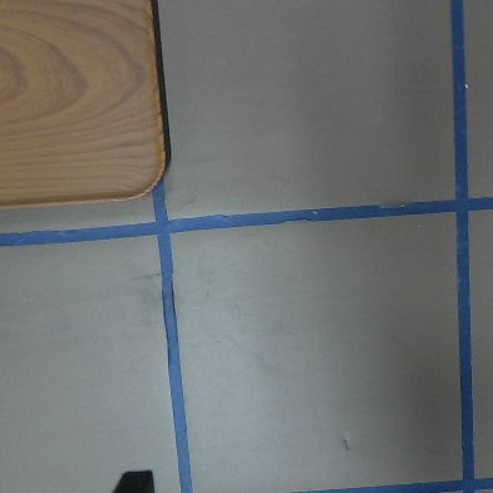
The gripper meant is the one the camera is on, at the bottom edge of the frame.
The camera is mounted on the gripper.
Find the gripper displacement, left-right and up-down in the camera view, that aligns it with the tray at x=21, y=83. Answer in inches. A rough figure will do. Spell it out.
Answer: Eight inches to the left and seven inches up.
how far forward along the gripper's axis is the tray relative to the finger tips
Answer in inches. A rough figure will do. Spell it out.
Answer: Twelve inches.
